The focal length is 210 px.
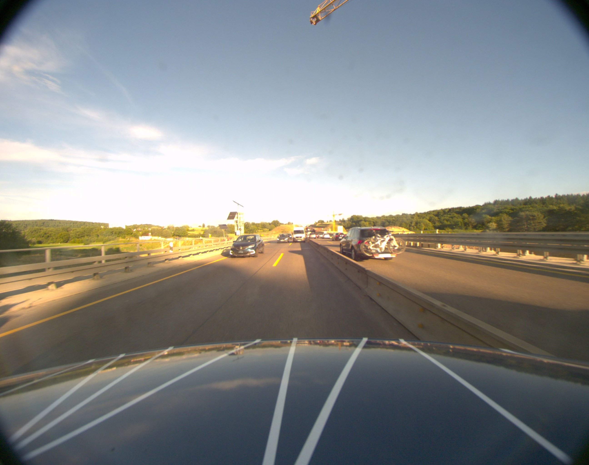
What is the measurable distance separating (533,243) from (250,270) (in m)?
12.2

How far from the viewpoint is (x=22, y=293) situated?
5179 mm

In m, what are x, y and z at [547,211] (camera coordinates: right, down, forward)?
(96.93, -9.05, 79.74)

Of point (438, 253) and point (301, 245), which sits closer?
point (438, 253)

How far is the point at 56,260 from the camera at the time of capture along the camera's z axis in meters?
70.3

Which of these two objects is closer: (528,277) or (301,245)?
(528,277)

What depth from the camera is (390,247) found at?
7.34m

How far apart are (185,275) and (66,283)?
11.6 ft

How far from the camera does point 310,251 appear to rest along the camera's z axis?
709 inches

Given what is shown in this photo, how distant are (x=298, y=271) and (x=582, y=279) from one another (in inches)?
354

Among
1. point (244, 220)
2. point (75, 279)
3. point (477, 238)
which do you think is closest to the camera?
point (75, 279)

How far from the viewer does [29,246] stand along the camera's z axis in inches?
1329

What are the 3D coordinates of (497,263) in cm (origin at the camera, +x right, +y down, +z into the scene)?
(911, 129, 936)

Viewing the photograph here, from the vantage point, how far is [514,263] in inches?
352

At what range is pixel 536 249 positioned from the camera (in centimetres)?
858

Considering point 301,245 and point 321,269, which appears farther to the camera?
point 301,245

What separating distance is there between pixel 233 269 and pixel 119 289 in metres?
4.14

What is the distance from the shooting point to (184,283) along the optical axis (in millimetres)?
7368

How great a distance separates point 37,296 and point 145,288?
8.31 feet

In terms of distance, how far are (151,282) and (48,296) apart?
250cm

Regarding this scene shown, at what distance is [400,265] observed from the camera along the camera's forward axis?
7.47 metres

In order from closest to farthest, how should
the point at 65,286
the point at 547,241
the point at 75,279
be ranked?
the point at 75,279 < the point at 65,286 < the point at 547,241

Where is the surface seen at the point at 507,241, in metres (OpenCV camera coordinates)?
(10.03, 0.34, 9.79)
